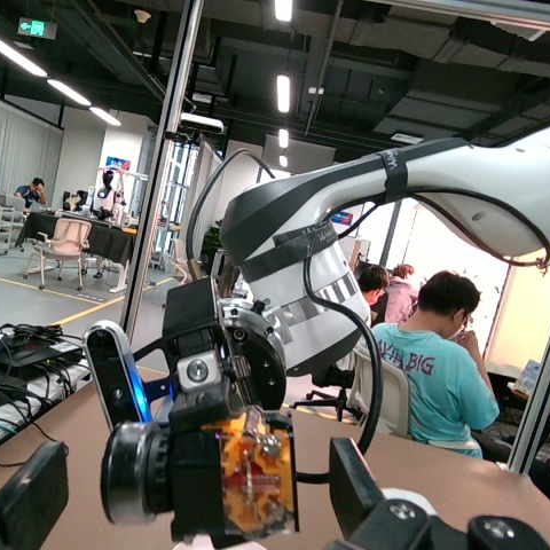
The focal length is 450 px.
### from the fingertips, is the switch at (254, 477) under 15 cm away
yep

